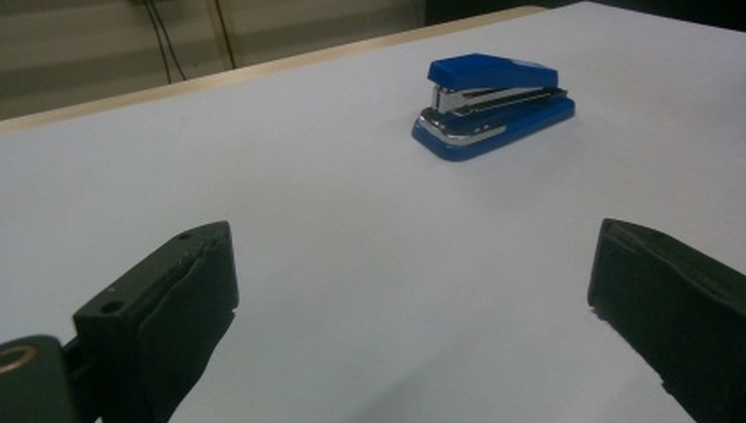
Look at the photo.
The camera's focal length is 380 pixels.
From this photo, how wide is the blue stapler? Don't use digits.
Seven centimetres.
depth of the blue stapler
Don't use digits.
Twenty-eight centimetres.
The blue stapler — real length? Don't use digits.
Eleven centimetres.
